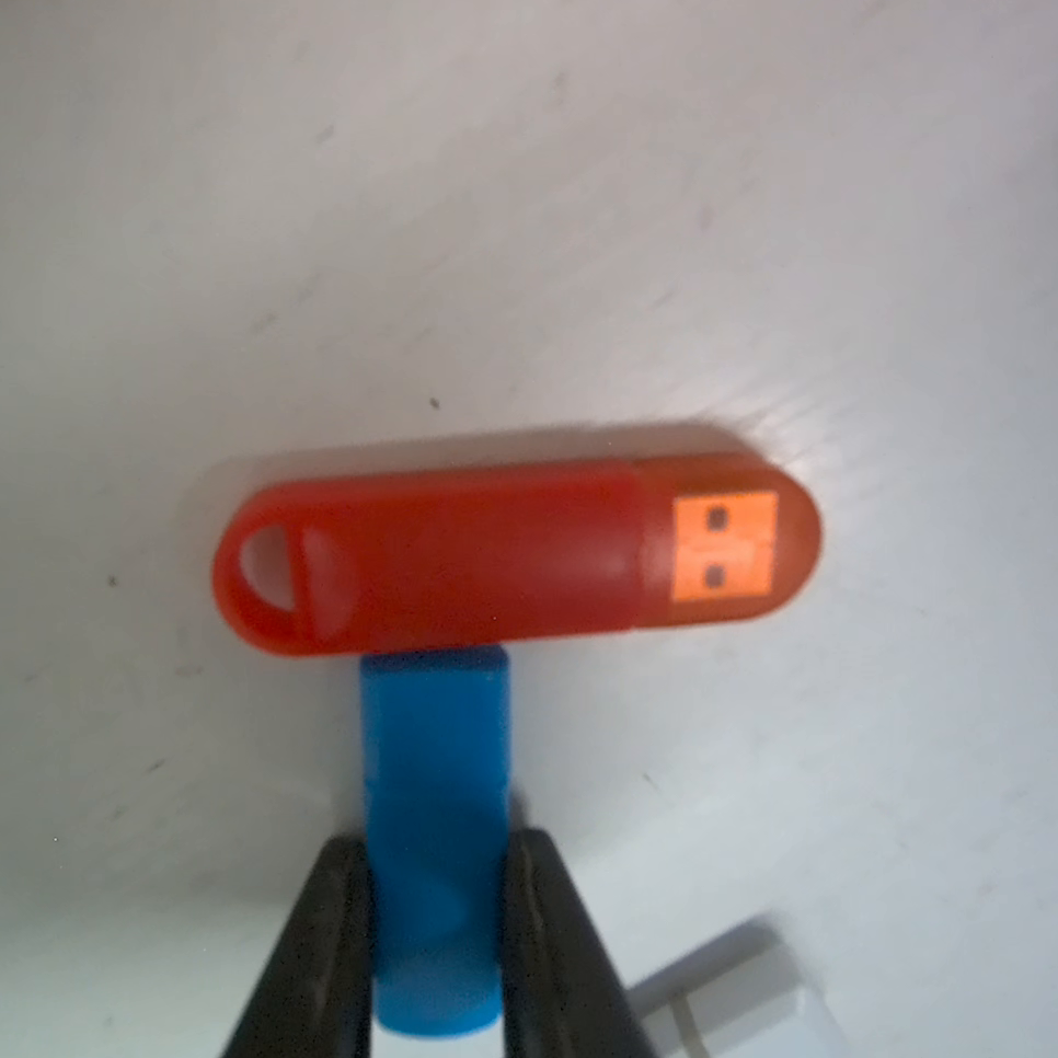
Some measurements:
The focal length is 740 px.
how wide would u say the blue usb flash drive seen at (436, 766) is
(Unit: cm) 1.6 cm
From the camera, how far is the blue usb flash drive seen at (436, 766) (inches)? 3.2 in
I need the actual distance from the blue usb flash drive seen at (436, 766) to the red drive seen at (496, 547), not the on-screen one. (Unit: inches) 1.0 in
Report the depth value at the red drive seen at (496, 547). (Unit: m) 0.074 m
